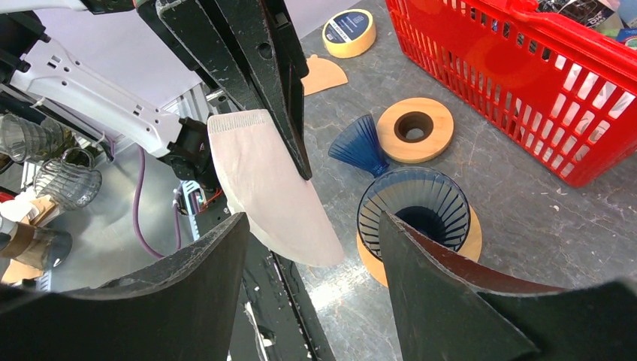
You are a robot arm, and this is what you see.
Relative to my fingertips, how far to the side is the filter at pixel [412, 192]?
a. right 4 in b. left 4 in
-> a. right 4 in
In gripper-forward terms, how far away is the blue cone at pixel [354, 148] from the tips?
a. 11 in b. 16 in
-> a. 11 in
How far off is the filter at pixel [412, 192] from whoever took this picture?
a. 13 in b. 28 in c. 133 in d. 61 in
-> a. 13 in
In this picture, the blue cone at pixel [354, 148] is left of the gripper or right?
a. left b. right
-> b. right
